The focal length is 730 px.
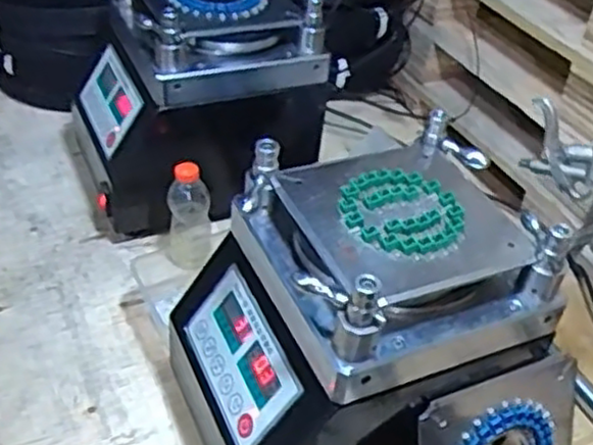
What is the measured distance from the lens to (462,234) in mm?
588

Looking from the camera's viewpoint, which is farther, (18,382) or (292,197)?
(18,382)

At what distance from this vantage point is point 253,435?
597 mm

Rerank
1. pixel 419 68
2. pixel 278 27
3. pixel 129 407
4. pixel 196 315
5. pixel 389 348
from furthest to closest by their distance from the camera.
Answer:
pixel 419 68 > pixel 278 27 > pixel 129 407 > pixel 196 315 > pixel 389 348

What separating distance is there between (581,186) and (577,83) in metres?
0.528

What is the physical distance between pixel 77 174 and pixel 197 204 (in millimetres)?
250

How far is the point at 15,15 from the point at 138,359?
56.7cm

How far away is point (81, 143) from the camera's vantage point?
106.8 cm

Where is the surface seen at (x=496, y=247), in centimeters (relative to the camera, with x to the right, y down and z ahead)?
(16.1, 2.0, 58.3)

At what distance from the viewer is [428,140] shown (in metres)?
0.687

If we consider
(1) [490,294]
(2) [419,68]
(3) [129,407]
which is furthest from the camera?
(2) [419,68]

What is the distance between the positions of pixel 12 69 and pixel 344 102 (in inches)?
20.89

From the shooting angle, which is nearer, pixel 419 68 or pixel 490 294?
pixel 490 294

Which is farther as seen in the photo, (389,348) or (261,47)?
(261,47)

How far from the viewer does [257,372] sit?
0.615m

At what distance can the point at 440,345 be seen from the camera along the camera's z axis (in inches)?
21.93

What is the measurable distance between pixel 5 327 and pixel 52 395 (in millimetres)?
118

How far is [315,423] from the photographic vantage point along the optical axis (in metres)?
0.557

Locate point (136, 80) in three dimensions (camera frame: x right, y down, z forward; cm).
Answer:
(-19.9, -17.7, 92.2)

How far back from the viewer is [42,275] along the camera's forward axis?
35.17 inches

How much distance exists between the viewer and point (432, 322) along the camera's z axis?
560 millimetres

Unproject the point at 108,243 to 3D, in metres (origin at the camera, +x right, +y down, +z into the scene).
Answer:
(-0.242, 0.028, 0.950)

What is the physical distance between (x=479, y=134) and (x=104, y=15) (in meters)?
0.639
